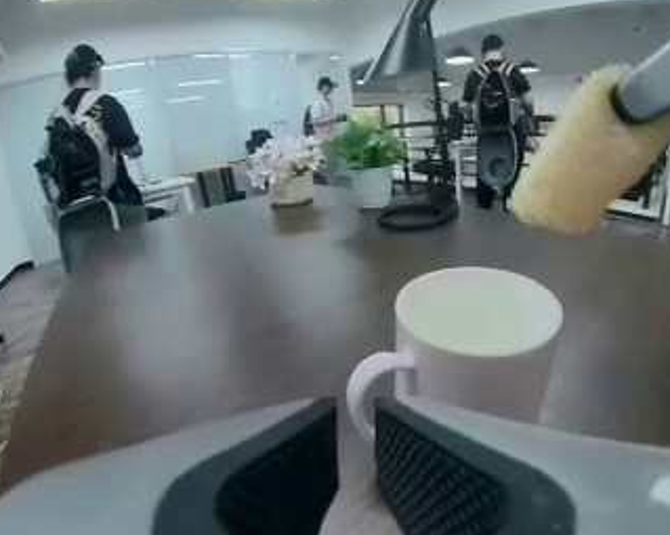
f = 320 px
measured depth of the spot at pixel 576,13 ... 2.1 metres
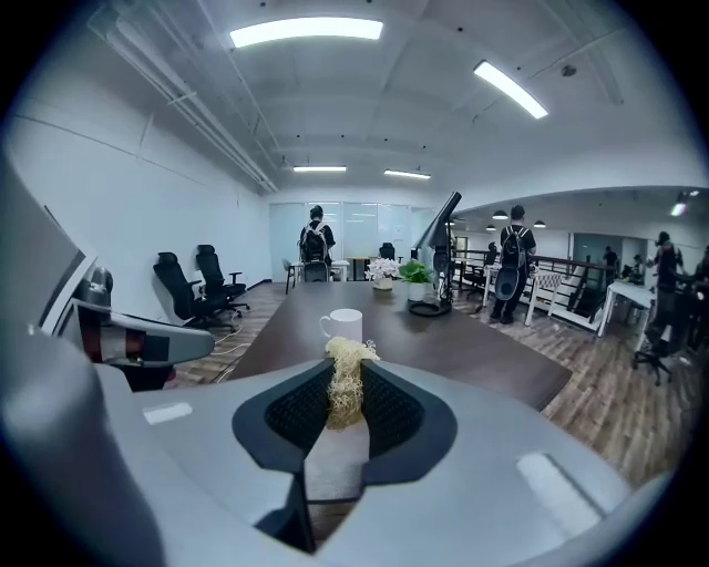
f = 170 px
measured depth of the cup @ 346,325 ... 0.4 metres
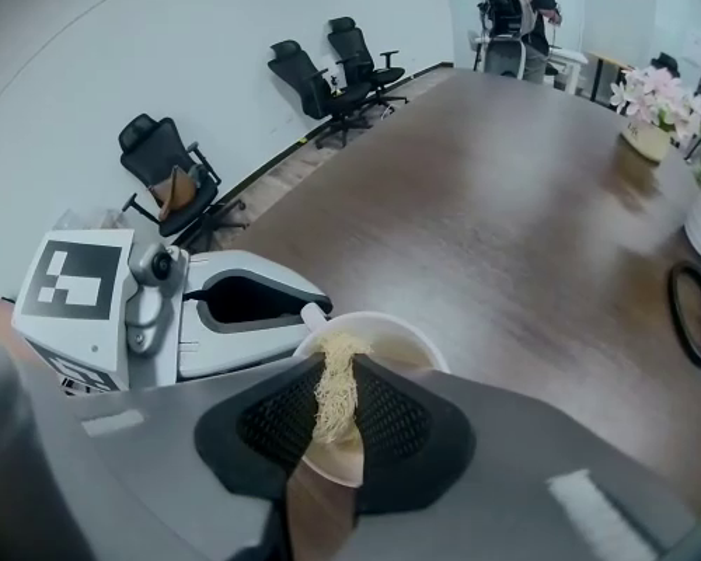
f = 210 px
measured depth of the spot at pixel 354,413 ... 0.1 metres
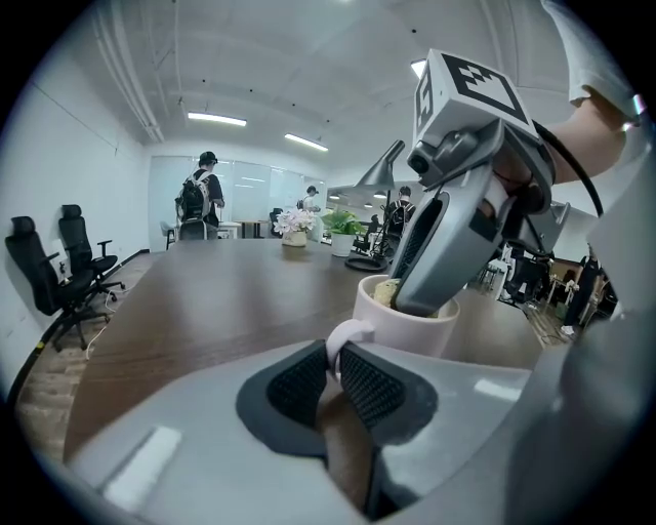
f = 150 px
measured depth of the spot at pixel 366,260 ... 0.6 metres
